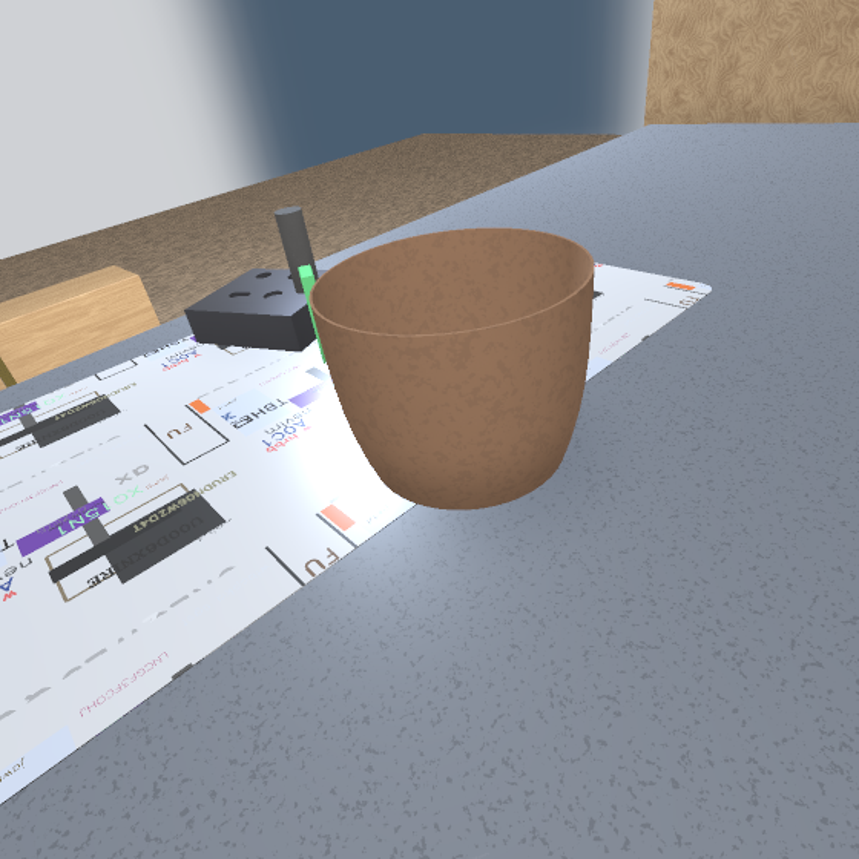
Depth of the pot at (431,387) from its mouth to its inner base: 3.6 inches
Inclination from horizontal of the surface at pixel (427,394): 89°
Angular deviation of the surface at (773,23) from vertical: 0°
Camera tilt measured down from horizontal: 35°
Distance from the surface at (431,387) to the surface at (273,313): 9.6 inches
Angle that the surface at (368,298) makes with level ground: 89°
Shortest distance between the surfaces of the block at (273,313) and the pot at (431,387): 4.7 inches
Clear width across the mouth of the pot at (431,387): 4.8 inches
